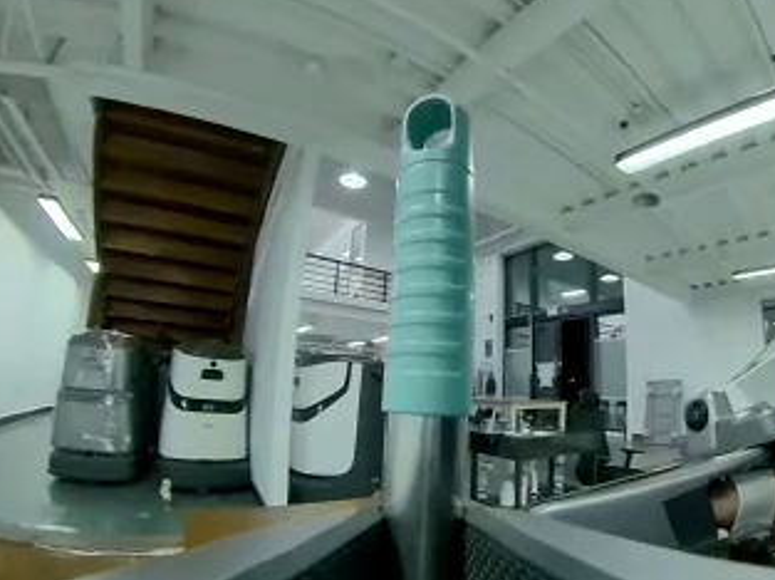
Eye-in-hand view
(1) Compute the depth of the staircase seen at (181, 184) in camera coordinates. Roughly is fine.
Solution: 8 feet
(2) Could you tell me whether the teal grip seen at (429, 308) would fit into a gap 0.03 feet wide? (yes/no)
Solution: No
